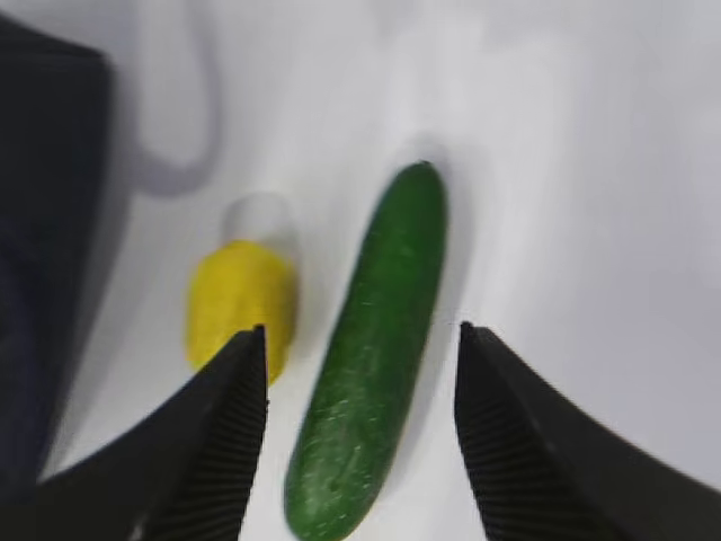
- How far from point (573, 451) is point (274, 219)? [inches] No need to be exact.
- Looks like 10 in.
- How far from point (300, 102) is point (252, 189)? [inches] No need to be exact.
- Looks like 2 in.
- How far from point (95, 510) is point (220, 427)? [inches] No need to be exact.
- Looks like 1 in.
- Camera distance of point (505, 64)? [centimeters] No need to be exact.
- Approximately 30 cm.
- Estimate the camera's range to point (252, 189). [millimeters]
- It's about 318 mm away.
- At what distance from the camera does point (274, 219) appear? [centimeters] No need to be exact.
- Looks like 31 cm.
